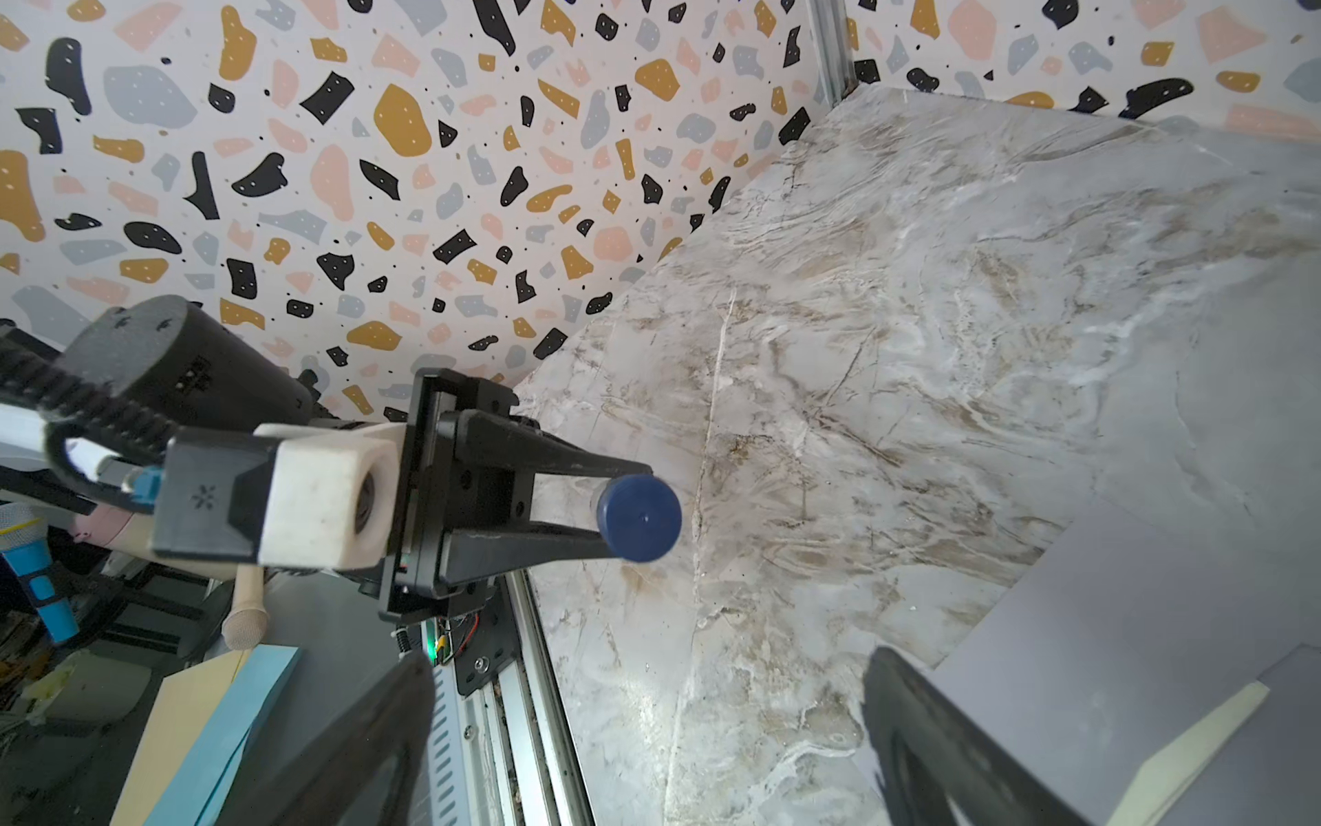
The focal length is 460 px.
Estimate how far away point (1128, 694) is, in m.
0.245
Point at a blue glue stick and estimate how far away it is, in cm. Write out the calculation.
Position in the image: (638, 518)
Edges: (595, 518), (682, 518)
Size in the image = 682 - 595 = 87 px
Real size ≈ 2.7 cm
Distance = focal length × real size / size in the image = 460 × 2.7 / 87 = 14.3 cm
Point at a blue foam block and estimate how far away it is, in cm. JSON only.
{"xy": [214, 721], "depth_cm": 57.0}
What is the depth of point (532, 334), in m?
0.729
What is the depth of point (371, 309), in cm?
61.9
